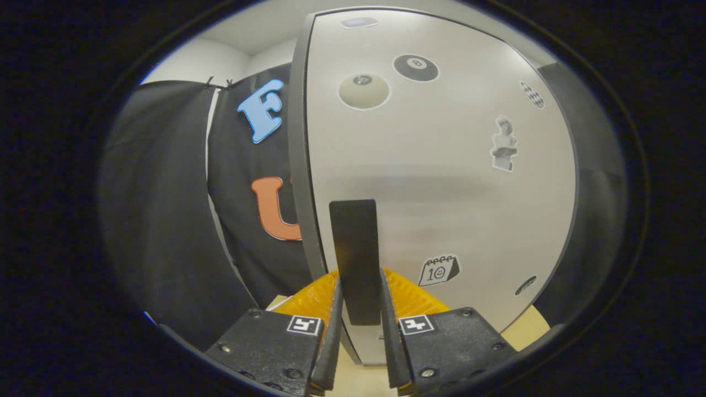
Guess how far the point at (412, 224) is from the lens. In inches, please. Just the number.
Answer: 6.2
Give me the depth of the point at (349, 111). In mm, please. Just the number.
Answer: 144
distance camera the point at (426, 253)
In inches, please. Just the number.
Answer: 6.4
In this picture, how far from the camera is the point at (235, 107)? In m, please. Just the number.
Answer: 0.626
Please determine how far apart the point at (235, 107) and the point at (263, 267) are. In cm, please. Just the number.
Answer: 95.6
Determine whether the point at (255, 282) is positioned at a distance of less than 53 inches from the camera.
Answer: Yes
